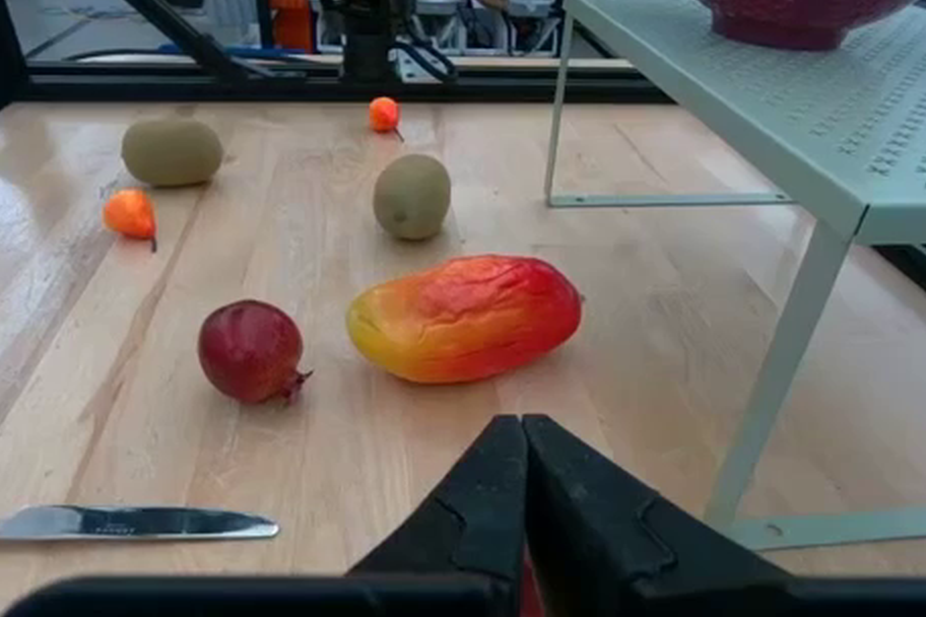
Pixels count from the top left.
How wide is the fruit located at (461, 321), for grasping purposes?
6.1 centimeters
how long is the fruit located at (461, 321)
11.4 centimeters
What distance is the fruit located at (461, 321) from the camera at?
31.8 centimeters
